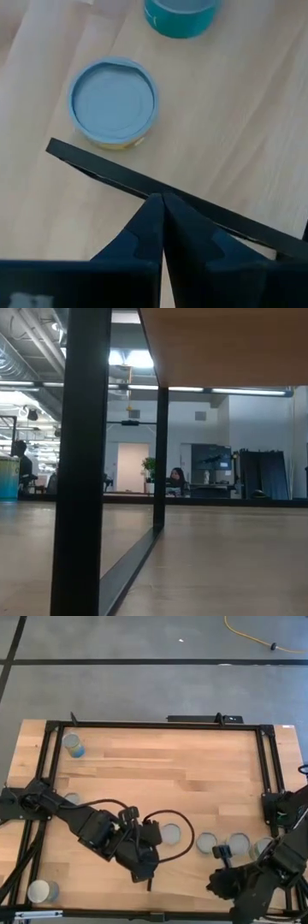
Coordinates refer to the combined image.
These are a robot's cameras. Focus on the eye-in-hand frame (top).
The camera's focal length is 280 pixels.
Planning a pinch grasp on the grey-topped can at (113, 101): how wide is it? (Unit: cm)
6.5 cm
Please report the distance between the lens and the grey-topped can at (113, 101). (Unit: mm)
203 mm
